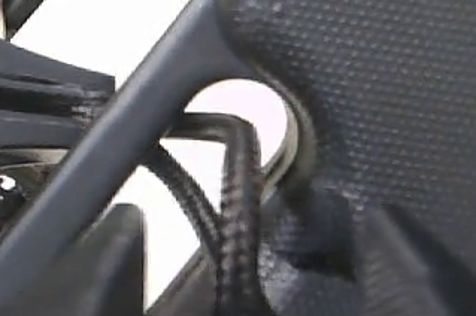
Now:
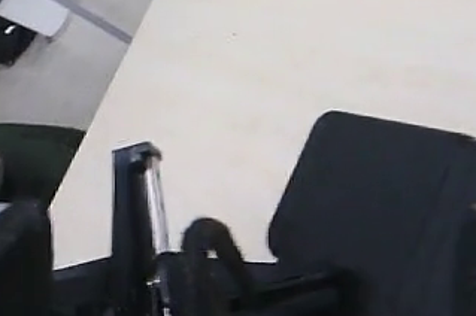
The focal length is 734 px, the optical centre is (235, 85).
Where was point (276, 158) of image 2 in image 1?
hidden
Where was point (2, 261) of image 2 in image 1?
on the gripper
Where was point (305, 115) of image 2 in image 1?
out of view
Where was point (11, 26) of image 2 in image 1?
out of view
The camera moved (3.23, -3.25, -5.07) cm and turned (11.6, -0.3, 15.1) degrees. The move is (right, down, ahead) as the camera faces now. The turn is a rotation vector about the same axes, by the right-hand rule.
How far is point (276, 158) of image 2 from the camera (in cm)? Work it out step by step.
In image 1: hidden, so can't triangulate
Depth by eye ~ 50.5 cm
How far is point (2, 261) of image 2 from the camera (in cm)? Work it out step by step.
In image 1: it moves with the camera, so can't triangulate
Depth by eye ~ 9.7 cm
